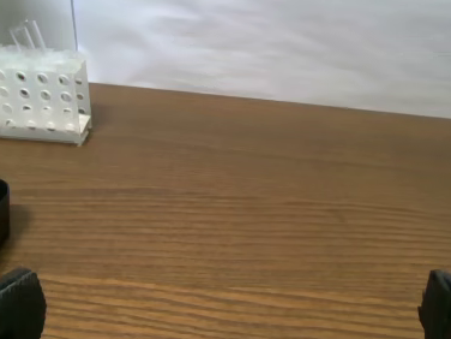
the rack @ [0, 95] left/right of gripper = Left.
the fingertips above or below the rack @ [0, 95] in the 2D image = Below.
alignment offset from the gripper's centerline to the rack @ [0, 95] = 25.8 centimeters left and 5.4 centimeters down.
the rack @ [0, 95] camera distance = 42.7 centimeters.
